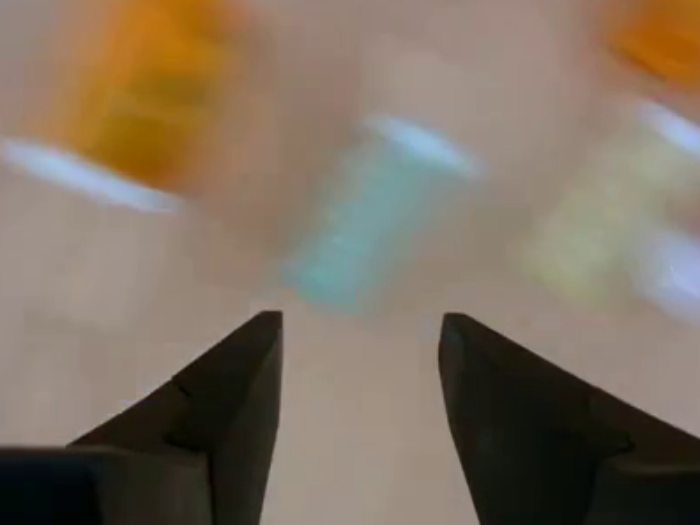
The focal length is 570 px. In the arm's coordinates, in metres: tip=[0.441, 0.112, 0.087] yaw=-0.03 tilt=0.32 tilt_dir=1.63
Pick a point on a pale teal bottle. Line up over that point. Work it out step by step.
Pale teal bottle: pixel (363, 214)
Going straight down, the gripper lands at: (349, 290)
Error right in the picture ≈ 0.005 m
Error up in the picture ≈ 0.026 m
Picture right, in the arm's axes = (cos(yaw), sin(yaw)) = (cos(-0.03), sin(-0.03)) = (1.000, -0.030)
Picture up, in the arm's axes = (-sin(yaw), cos(yaw)) = (0.030, 1.000)
Move = error right * picture right + error up * picture up = 0.005 * (1.000, -0.030) + 0.026 * (0.030, 1.000) = (0.006, 0.026) m
Goal = tip + move = (0.441, 0.112) + (0.006, 0.026) = (0.447, 0.138) m
Distance to move = sqrt(0.006^2 + 0.026^2) = 0.027 m
Lined up already (within 0.02 m)? 0.027 >= 0.02, so no
